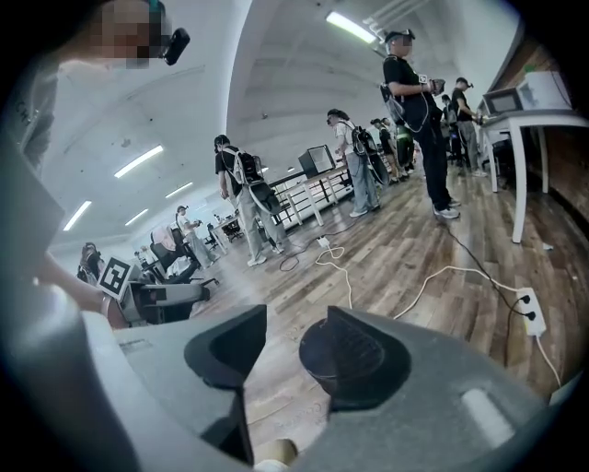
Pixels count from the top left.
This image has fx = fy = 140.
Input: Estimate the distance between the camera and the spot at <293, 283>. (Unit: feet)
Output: 3.7
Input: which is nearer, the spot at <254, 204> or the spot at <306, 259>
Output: spot at <306, 259>
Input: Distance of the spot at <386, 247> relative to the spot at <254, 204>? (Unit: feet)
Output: 5.0
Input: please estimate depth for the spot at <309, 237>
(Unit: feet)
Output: 6.4
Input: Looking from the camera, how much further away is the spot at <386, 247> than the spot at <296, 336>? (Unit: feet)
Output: 1.2
